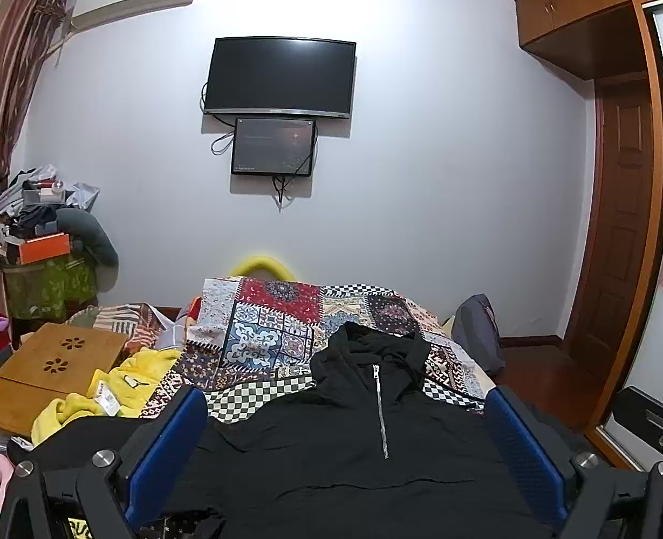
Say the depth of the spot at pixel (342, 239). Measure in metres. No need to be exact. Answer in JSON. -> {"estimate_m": 1.72}
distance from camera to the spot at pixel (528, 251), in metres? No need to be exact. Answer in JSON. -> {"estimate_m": 1.85}
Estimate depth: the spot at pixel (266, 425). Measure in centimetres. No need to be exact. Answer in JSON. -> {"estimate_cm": 48}
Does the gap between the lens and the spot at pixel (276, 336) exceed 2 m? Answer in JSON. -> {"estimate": false}
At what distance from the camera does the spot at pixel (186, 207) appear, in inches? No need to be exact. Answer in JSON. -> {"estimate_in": 63}
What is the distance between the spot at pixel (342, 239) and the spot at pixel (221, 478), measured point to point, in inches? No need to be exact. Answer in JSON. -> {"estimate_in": 57}
